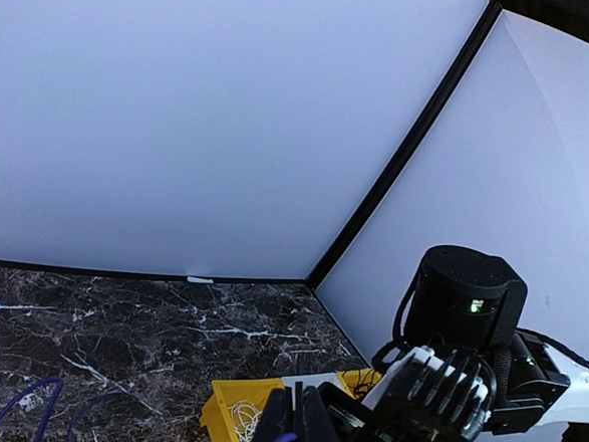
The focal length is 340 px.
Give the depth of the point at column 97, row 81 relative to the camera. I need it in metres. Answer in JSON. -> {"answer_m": 0.400}
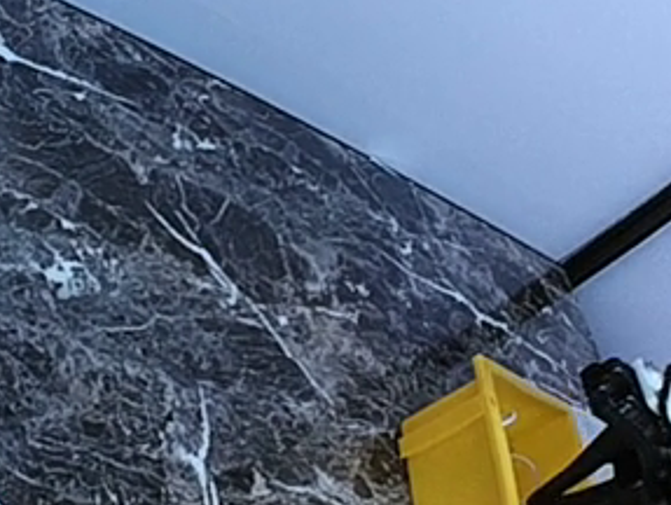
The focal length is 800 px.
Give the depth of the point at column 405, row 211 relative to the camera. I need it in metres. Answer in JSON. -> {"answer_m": 0.737}
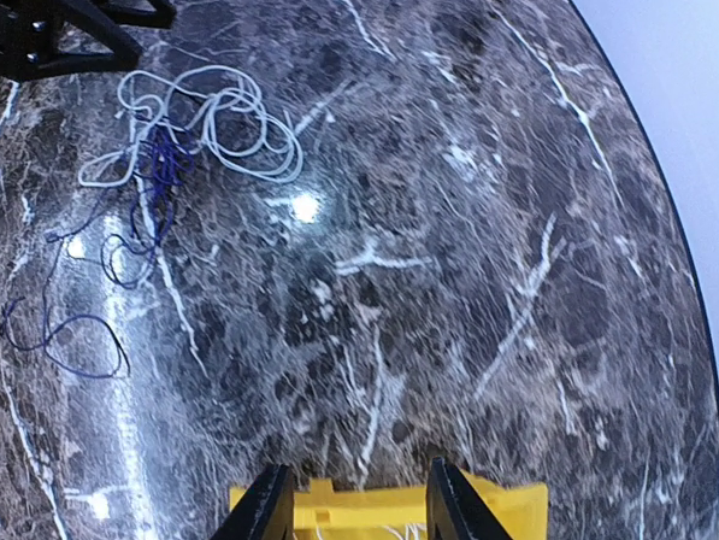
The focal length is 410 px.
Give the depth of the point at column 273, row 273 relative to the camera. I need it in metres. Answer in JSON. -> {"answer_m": 0.284}
